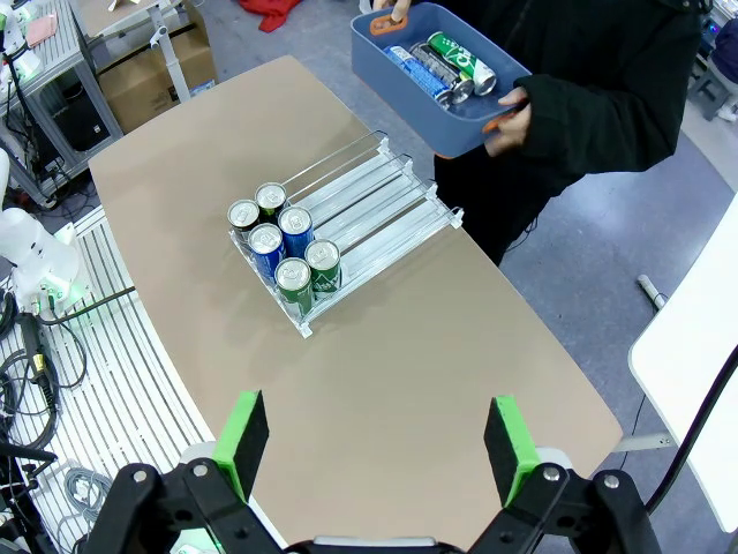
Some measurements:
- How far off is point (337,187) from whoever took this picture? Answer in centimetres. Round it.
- Approximately 81 cm.
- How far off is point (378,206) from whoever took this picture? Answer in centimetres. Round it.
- Approximately 80 cm.
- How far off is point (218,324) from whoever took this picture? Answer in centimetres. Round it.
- Approximately 70 cm.
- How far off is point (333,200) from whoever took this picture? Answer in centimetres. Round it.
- Approximately 80 cm.
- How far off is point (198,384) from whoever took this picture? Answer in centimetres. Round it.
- Approximately 66 cm.
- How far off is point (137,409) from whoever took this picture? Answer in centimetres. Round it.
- Approximately 75 cm.
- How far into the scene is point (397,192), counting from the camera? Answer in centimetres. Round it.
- Approximately 81 cm.
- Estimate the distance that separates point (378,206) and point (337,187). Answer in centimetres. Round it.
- Approximately 9 cm.
